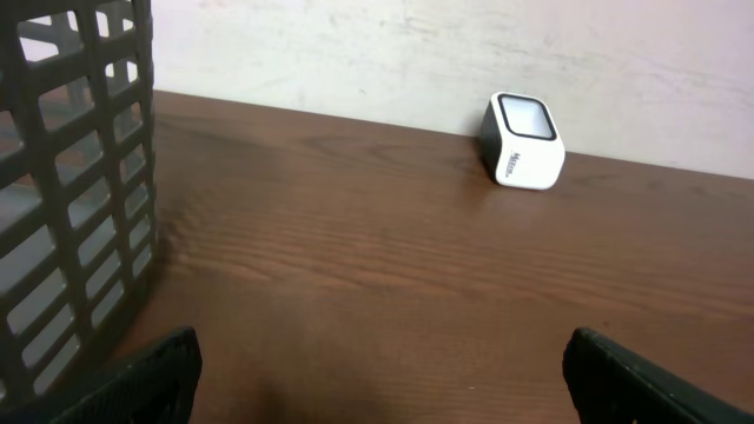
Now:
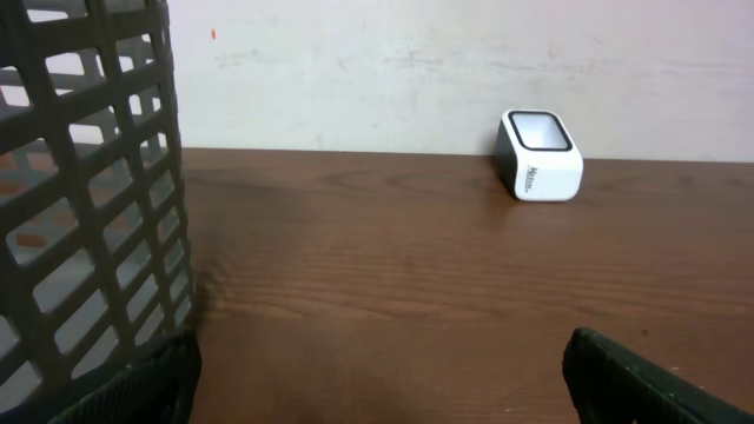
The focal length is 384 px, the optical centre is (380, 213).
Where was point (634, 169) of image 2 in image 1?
[609, 166]
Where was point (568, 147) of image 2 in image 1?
[552, 137]
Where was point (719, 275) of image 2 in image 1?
[676, 275]
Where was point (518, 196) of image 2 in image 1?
[498, 180]
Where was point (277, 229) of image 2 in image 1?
[250, 186]
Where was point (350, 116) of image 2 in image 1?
[337, 78]
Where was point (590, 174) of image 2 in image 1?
[569, 167]
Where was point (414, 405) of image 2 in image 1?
[378, 377]
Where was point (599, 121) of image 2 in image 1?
[583, 116]
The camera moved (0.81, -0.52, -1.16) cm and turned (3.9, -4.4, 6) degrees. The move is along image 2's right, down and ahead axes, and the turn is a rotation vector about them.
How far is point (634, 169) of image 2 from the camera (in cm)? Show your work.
In image 1: (609, 166)
Lens distortion: small
With the camera's turn undone = (609, 166) rotated by (-3.9, 4.4, -6) degrees = (644, 164)
Shift in x = 644 - 634 = 10 px
Pixels from centre = 644 - 380 = 264 px
Depth = (focal length * move right - pixels from centre * move ahead) / shift = (384 * 0.81 - 264 * (-1.16)) / 10 = (311.04 - (-306.24)) / 10 = 617.28 / 10 = 61.7 cm
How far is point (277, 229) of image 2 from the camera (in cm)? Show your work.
In image 1: (250, 186)
Lens distortion: small
With the camera's turn undone = (250, 186) rotated by (-3.9, 4.4, -6) degrees = (282, 224)
Shift in x = 282 - 277 = 5 px, too small to triangulate
Depth ≈ 42.9 cm
